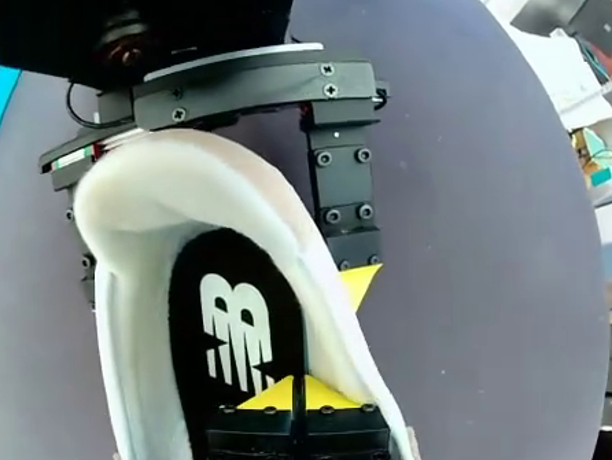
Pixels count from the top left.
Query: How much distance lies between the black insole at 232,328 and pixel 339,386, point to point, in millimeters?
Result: Straight line: 50 mm.
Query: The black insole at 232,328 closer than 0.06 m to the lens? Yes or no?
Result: No.
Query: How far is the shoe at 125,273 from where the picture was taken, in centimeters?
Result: The camera is 7.2 cm from the shoe at 125,273.
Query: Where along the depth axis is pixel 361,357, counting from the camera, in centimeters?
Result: Roughly 7.9 cm from the viewpoint.
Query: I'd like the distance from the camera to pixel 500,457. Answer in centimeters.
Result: Around 14.0 cm.
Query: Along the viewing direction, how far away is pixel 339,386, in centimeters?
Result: The depth is 8.7 cm.
